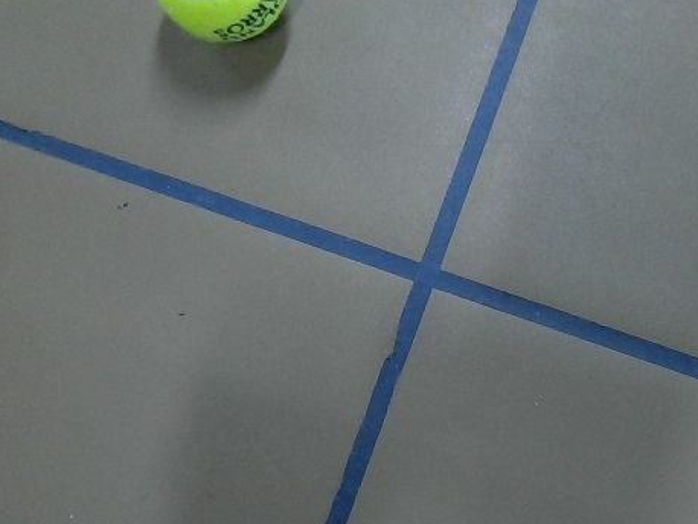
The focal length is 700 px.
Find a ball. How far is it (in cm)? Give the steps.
Pixel: (214, 15)
Edge pixels: (169, 17), (278, 17)
Size in the image = 278 - 169 = 109 px
True size ~ 5.1 cm
Depth = focal length * true size / size in the image = 700 * 5.1 / 109 = 32.8 cm
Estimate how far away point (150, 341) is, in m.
0.355
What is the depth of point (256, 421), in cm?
34.9
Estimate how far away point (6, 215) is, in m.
0.364
